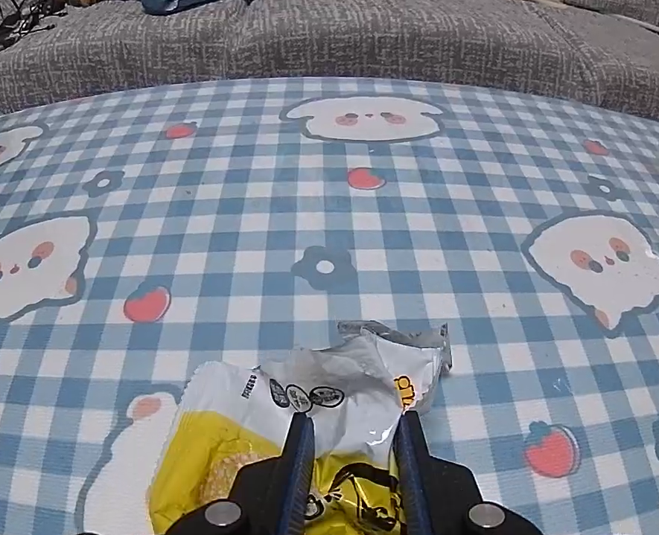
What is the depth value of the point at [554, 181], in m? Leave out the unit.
0.284
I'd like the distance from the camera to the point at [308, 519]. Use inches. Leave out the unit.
3.8
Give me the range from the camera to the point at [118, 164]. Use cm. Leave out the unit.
28.6
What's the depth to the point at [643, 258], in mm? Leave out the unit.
236
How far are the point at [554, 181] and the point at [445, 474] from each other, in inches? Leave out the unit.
10.3
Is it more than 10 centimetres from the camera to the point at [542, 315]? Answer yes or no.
yes
